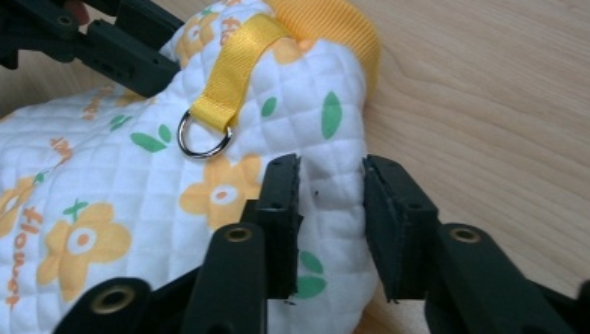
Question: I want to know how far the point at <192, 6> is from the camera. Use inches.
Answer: 9.9 in.

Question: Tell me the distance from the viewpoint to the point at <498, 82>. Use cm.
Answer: 16.0 cm.

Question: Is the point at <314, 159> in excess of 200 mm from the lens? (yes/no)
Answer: No.

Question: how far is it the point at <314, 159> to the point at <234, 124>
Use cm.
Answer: 3.3 cm.

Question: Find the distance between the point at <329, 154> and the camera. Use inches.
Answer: 3.7 in.

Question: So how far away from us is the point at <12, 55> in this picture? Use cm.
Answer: 14.4 cm.

